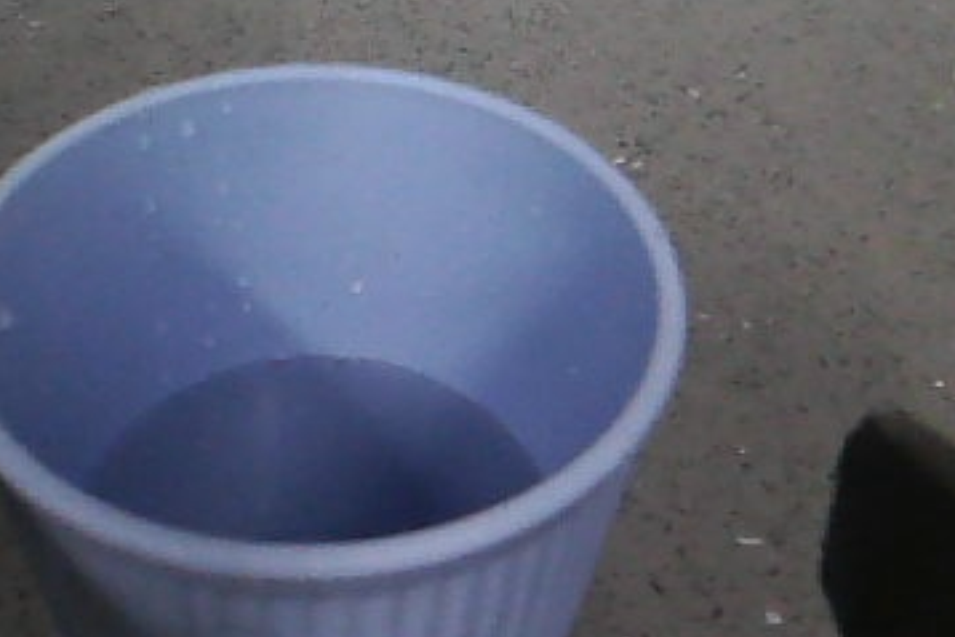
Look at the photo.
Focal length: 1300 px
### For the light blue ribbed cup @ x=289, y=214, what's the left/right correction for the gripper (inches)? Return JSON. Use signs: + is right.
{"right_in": -0.3}

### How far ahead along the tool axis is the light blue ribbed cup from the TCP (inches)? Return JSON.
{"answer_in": 3.2}

